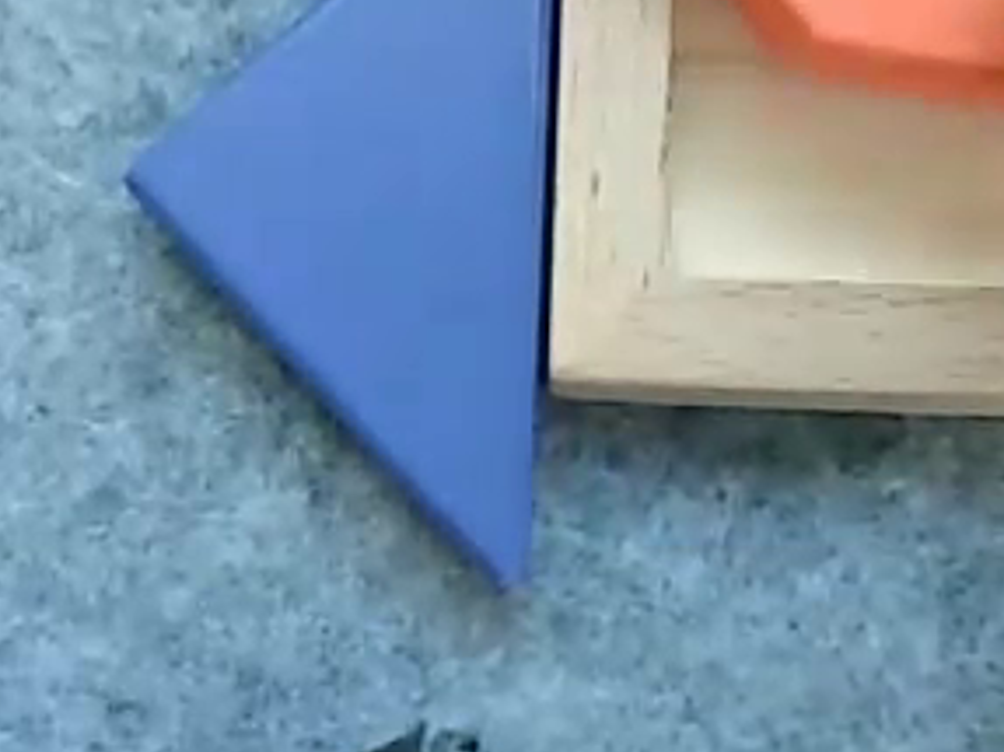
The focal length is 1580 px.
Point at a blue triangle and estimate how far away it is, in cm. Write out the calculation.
Position in the image: (358, 187)
Edges: (130, 178), (546, 194)
Size in pixels = sqrt((546 - 130)**2 + (194 - 178)**2) = 416 px
Real size ~ 3.3 cm
Distance from the camera = focal length * real size / size in pixels = 1580 * 3.3 / 416 = 12.5 cm
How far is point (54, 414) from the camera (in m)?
0.135
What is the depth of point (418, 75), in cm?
12.8
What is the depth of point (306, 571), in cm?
13.4
